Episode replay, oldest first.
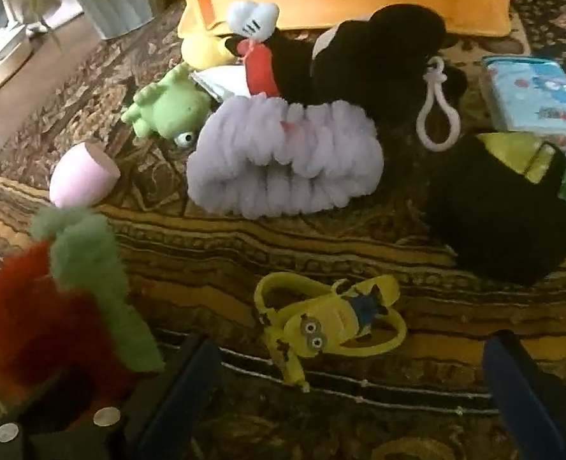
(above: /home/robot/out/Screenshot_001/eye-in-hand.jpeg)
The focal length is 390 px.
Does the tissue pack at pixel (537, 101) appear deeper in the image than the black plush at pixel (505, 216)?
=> yes
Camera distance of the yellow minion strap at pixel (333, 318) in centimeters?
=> 12.3
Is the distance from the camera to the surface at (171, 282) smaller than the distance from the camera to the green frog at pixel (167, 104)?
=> yes
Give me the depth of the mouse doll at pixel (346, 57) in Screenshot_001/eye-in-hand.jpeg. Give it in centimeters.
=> 17.8
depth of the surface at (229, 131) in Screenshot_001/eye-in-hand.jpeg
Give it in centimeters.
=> 17.2
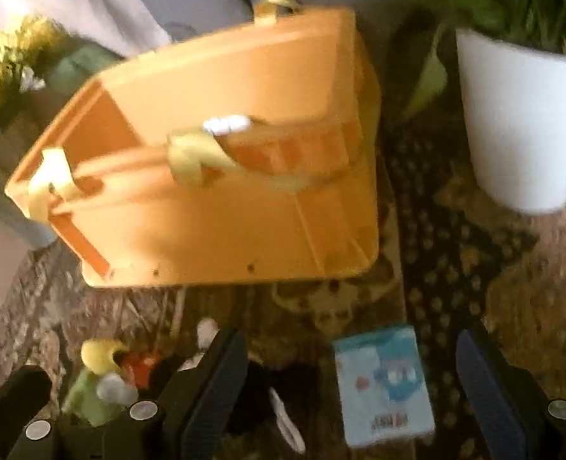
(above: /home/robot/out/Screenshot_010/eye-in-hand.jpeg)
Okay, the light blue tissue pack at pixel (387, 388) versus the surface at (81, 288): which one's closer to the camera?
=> light blue tissue pack at pixel (387, 388)
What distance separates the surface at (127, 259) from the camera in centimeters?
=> 34.8
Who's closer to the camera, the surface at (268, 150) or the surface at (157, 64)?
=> surface at (268, 150)
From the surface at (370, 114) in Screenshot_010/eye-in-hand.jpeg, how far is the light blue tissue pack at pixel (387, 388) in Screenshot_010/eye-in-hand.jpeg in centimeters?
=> 18.4
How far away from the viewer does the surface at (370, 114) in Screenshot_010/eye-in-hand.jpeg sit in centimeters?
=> 26.6
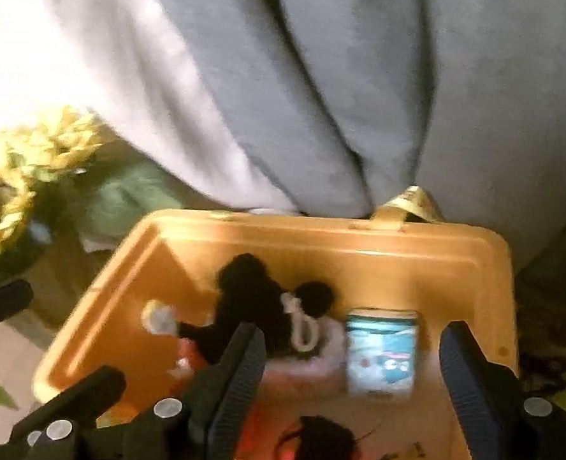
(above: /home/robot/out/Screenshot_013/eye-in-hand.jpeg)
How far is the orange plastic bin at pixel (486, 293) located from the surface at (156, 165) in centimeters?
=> 30.2
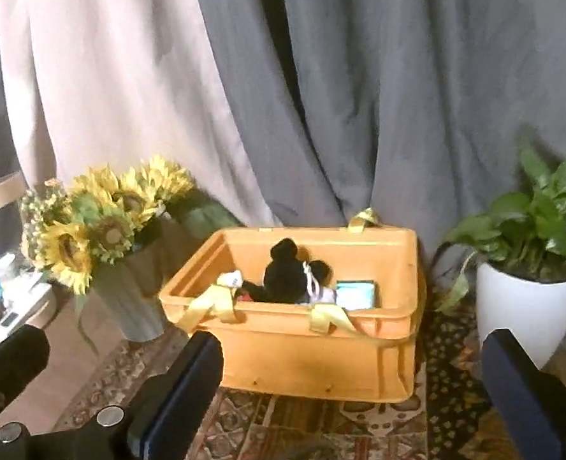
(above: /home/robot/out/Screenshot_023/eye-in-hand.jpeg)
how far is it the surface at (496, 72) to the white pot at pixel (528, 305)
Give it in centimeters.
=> 28.1
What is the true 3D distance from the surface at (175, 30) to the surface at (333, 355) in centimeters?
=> 52.5
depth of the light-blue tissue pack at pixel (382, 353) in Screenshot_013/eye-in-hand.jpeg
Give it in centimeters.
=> 27.8
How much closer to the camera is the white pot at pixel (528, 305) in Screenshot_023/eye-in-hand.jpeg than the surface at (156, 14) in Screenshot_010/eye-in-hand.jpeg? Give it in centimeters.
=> 8.5
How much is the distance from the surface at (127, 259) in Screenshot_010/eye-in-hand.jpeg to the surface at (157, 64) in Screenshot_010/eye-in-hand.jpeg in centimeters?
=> 19.5
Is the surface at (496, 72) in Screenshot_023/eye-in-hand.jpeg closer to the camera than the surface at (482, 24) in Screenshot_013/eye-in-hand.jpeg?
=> no
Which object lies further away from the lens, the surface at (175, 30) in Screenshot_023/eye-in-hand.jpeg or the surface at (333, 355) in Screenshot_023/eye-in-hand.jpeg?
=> surface at (175, 30) in Screenshot_023/eye-in-hand.jpeg
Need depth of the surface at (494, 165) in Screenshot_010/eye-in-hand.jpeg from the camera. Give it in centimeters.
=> 27.6
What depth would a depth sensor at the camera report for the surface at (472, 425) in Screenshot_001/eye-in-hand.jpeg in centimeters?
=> 11.6
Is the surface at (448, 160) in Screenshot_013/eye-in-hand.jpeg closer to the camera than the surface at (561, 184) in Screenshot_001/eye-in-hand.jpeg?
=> no
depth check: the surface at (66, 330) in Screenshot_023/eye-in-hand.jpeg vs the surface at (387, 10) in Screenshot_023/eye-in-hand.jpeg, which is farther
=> surface at (66, 330) in Screenshot_023/eye-in-hand.jpeg
